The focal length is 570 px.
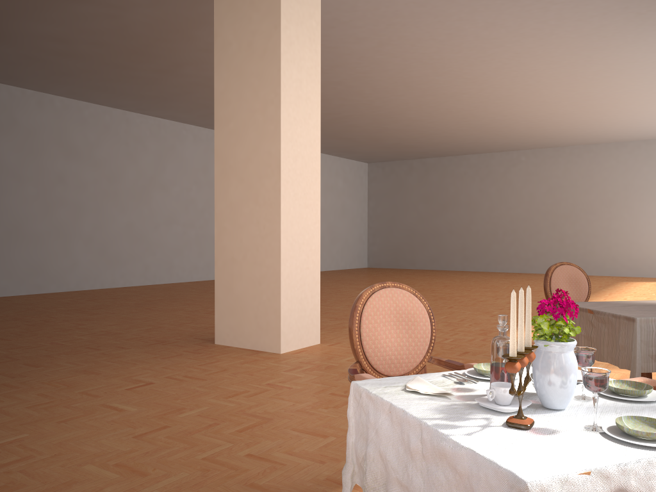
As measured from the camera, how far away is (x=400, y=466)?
144 cm

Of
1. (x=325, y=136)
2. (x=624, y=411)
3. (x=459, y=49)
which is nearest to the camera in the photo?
(x=624, y=411)

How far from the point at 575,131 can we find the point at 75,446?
15.2 meters

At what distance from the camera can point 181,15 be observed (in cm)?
738

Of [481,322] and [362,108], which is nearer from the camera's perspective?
[481,322]

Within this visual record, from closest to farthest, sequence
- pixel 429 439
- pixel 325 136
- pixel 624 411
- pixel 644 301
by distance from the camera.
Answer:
pixel 429 439 → pixel 624 411 → pixel 644 301 → pixel 325 136

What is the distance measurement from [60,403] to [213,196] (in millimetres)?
11670

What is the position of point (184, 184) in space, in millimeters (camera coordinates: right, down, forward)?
(-3626, -1733, 14322)

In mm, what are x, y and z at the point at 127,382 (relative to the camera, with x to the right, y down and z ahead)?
(-1545, 997, 4384)

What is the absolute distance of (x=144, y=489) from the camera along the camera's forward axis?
252cm

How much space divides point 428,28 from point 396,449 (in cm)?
738

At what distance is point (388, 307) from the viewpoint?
2310mm

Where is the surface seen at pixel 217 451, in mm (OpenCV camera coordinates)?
(-576, 1035, 2963)

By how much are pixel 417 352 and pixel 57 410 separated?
2564 millimetres

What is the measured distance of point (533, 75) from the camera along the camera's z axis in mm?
10058

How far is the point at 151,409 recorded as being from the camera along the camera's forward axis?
3.68m

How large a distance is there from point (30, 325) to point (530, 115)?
11.3 metres

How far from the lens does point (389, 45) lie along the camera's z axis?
27.8 feet

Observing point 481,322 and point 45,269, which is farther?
point 45,269

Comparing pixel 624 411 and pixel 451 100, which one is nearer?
pixel 624 411

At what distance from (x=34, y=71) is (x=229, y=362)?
7.58 m

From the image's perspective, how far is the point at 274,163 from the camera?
5.47 m

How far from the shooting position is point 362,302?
2.29 meters
